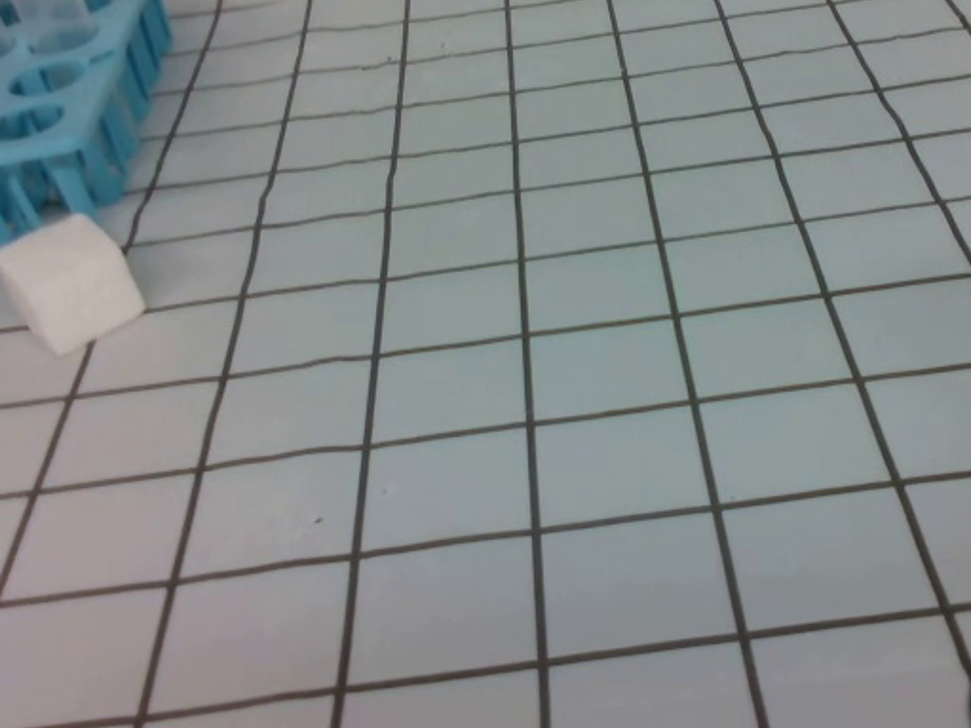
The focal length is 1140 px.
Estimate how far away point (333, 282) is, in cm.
38.7
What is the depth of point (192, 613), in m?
0.291
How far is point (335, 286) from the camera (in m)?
0.385
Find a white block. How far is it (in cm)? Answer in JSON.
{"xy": [65, 276], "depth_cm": 36.1}
